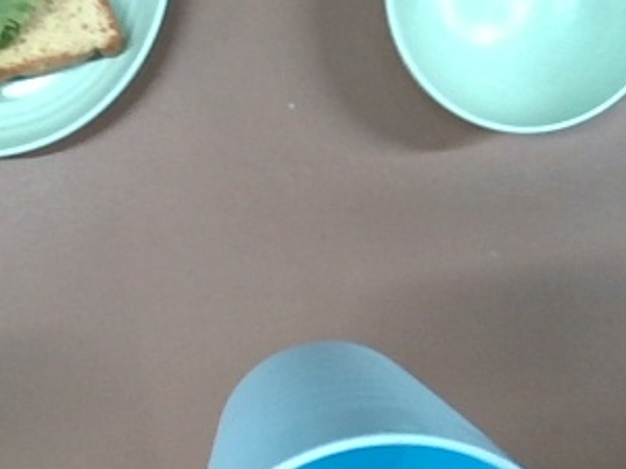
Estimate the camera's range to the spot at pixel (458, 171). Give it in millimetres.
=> 447
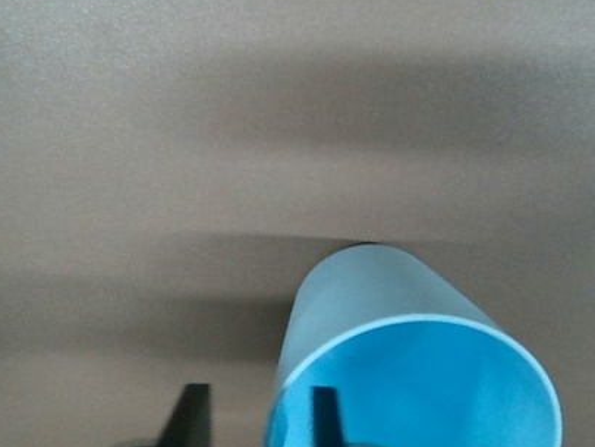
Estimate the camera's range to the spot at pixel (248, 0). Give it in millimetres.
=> 190
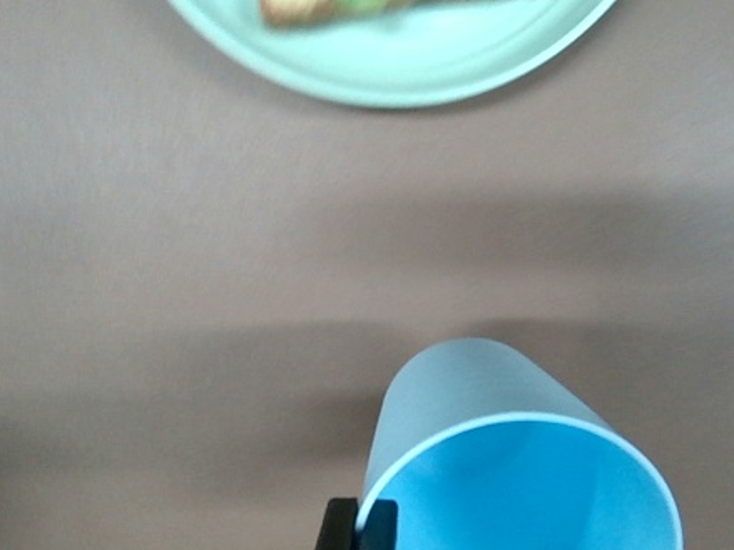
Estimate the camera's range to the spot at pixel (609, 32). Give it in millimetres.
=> 251
